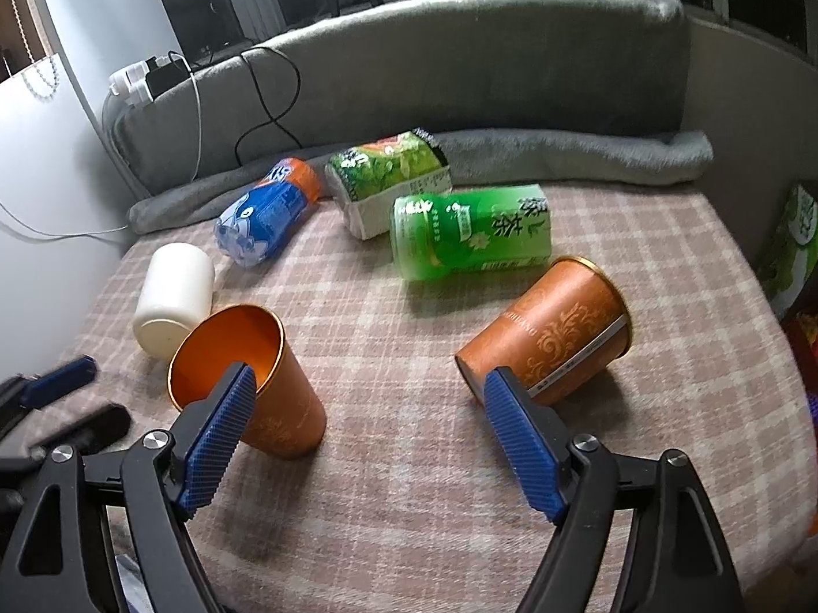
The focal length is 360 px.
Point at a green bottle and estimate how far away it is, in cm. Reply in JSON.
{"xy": [495, 227], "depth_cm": 23.7}
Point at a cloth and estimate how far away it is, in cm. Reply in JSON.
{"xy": [405, 534], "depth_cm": 15.4}
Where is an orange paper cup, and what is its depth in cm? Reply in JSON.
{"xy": [568, 326], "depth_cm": 15.2}
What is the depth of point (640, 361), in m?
0.18
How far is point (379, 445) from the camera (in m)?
0.20
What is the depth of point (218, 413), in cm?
9.0
